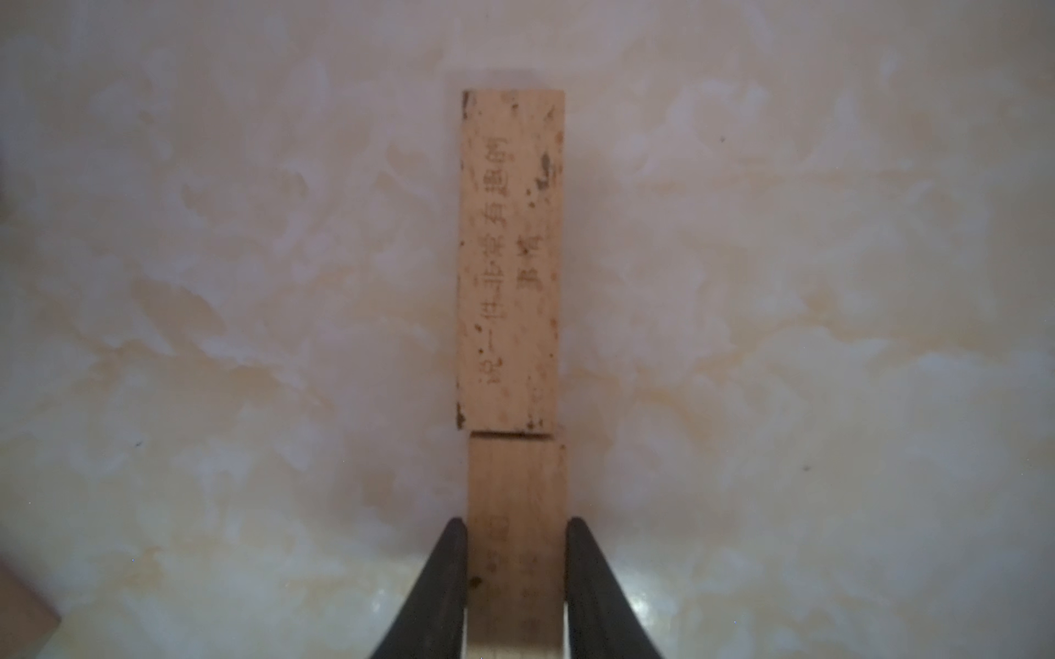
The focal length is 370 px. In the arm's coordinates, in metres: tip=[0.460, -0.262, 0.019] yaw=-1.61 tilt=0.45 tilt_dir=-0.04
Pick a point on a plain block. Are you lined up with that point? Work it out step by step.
Plain block: pixel (516, 479)
Going straight down, the gripper lands at: (517, 535)
Offset right in the image: about 0.000 m
Offset up in the image: about 0.018 m
Image right, in the arm's axes = (cos(yaw), sin(yaw)) = (cos(-1.61), sin(-1.61)) = (-0.039, -0.999)
Image up, in the arm's axes = (-sin(yaw), cos(yaw)) = (0.999, -0.039)
Move = offset right * image right + offset up * image up = 0.000 * (-0.039, -0.999) + 0.018 * (0.999, -0.039) = (0.018, -0.001) m
New position = tip + move = (0.460, -0.262) + (0.018, -0.001) = (0.478, -0.263) m
Length of the move = sqrt(0.018^2 + (-0.001)^2) = 0.018 m
Lined up (within 0.02 m)? 0.018 < 0.02, so yes
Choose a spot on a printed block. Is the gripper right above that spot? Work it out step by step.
Printed block: pixel (511, 257)
Going straight down, the gripper lands at: (517, 535)
Offset right in the image: about -0.002 m
Offset up in the image: about 0.065 m
Image right, in the arm's axes = (cos(yaw), sin(yaw)) = (cos(-1.61), sin(-1.61)) = (-0.039, -0.999)
Image up, in the arm's axes = (-sin(yaw), cos(yaw)) = (0.999, -0.039)
Move = offset right * image right + offset up * image up = -0.002 * (-0.039, -0.999) + 0.065 * (0.999, -0.039) = (0.065, -0.001) m
New position = tip + move = (0.460, -0.262) + (0.065, -0.001) = (0.525, -0.263) m
Length of the move = sqrt(0.065^2 + (-0.001)^2) = 0.065 m
Lined up (within 0.02 m)? 0.065 >= 0.02, so no
